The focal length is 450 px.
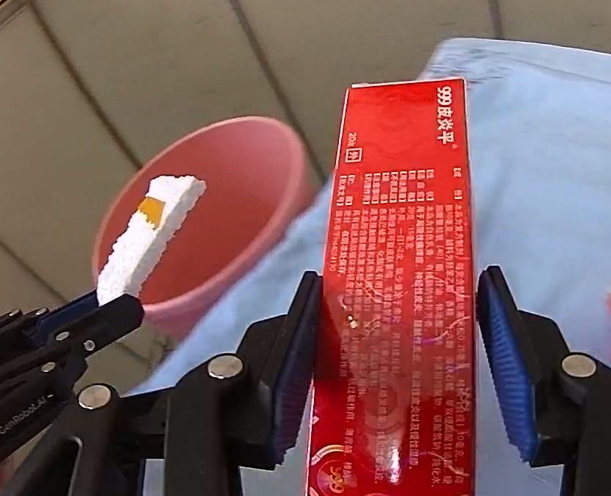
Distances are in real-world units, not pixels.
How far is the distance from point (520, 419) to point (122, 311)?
198 millimetres

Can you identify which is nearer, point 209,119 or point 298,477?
point 298,477

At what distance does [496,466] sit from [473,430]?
0.116m

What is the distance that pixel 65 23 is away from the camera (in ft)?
2.265

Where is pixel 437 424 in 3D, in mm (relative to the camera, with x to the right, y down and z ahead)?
(29, 43, 98)

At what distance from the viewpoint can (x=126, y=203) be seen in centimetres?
44.9

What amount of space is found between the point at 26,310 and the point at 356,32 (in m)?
0.704

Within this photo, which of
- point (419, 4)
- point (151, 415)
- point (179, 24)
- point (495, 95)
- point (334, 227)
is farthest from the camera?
point (179, 24)

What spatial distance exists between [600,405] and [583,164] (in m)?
0.243

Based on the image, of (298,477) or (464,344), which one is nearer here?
(464,344)

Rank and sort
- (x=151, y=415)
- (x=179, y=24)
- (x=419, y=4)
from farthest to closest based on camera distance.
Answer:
1. (x=179, y=24)
2. (x=419, y=4)
3. (x=151, y=415)

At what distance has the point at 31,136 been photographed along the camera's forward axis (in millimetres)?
679

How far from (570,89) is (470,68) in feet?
0.278

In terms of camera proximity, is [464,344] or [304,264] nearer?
[464,344]

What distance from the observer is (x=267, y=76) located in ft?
2.471

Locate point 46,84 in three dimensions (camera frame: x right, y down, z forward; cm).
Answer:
(-50.3, -27.1, 71.3)

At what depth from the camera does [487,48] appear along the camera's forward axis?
33.7 cm

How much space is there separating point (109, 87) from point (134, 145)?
145 mm

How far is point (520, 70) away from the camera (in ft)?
1.005

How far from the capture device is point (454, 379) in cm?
10.1

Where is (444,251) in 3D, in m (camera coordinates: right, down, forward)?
(0.036, 0.001, 0.113)

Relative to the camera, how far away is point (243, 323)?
0.290 m

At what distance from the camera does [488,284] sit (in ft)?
0.352
